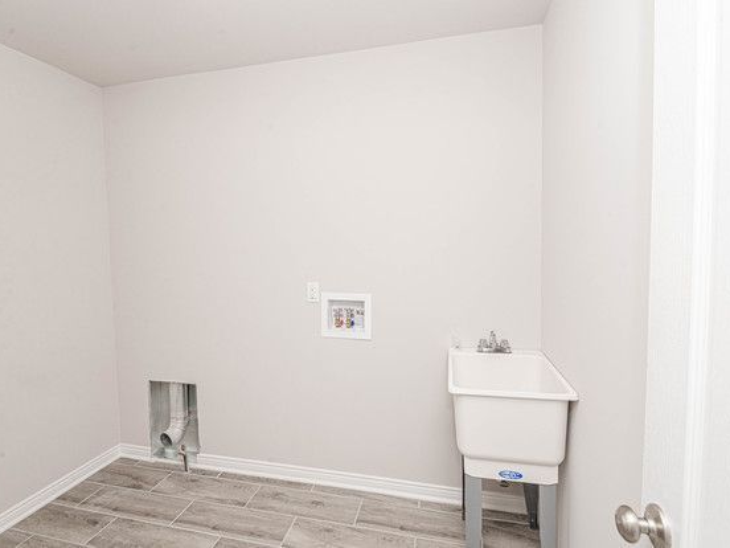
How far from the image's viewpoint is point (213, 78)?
225 cm

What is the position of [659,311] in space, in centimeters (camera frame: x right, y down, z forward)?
(46, 6, 60)

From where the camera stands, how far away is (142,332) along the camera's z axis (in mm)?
2441

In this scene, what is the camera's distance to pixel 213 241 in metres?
2.30

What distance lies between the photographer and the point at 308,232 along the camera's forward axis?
2171mm

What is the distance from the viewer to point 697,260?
1.63 feet

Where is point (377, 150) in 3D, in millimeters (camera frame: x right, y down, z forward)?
(66, -688, 2059)

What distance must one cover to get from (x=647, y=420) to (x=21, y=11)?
2.68m

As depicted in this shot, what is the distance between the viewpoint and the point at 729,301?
0.45m

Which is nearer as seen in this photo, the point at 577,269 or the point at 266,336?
the point at 577,269

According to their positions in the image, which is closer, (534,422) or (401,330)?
(534,422)

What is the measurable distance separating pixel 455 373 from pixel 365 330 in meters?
0.56

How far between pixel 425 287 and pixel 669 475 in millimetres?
1514

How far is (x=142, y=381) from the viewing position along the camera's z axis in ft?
8.09

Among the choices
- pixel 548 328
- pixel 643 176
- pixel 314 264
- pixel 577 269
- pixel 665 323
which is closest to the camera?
pixel 665 323

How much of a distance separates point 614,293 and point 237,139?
208cm

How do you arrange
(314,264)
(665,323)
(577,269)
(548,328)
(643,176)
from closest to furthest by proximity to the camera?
(665,323)
(643,176)
(577,269)
(548,328)
(314,264)

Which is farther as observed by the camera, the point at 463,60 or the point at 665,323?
the point at 463,60

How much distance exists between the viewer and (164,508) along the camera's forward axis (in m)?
1.98

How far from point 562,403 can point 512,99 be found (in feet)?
4.78

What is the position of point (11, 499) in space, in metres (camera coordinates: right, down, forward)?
(-1.86, 1.19, 1.88)

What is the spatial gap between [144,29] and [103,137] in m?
0.95

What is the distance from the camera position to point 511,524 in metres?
1.92
